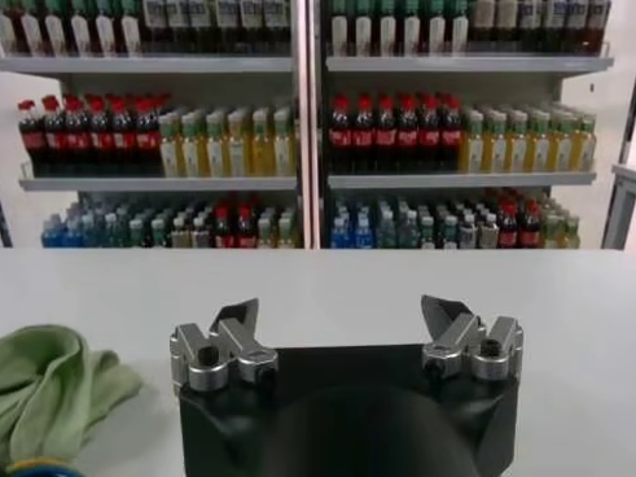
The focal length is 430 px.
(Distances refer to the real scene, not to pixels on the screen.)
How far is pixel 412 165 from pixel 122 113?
0.930m

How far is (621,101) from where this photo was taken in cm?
123.2

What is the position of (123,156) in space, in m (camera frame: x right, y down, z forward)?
(-0.619, -0.263, 1.425)

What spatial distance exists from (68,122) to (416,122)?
1.090 meters

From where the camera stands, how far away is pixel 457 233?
4.666 ft

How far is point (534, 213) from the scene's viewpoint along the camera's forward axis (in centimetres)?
139.8

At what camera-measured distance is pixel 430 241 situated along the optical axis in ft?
4.694

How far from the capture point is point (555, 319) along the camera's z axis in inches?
16.83

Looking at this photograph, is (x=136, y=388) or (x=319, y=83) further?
(x=319, y=83)

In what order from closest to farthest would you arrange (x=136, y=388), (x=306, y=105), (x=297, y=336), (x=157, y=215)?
(x=136, y=388) < (x=297, y=336) < (x=306, y=105) < (x=157, y=215)

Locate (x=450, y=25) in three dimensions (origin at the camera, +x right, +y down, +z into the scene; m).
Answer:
(0.402, -0.646, 1.277)

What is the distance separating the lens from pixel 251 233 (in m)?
1.470

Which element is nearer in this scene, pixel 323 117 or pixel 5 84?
pixel 323 117

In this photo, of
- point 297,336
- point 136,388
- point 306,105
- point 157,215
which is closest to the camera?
point 136,388

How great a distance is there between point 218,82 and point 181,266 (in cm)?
121.8

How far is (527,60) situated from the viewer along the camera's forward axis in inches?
48.94

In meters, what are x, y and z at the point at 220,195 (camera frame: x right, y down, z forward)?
(-0.363, -0.163, 1.656)

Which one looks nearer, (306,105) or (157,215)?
(306,105)

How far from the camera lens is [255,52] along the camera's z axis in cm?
134.6

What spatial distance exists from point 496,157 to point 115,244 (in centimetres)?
130.1

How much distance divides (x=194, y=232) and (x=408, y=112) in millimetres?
802

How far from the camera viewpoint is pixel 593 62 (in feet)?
4.099

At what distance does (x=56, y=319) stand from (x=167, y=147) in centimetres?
103.6
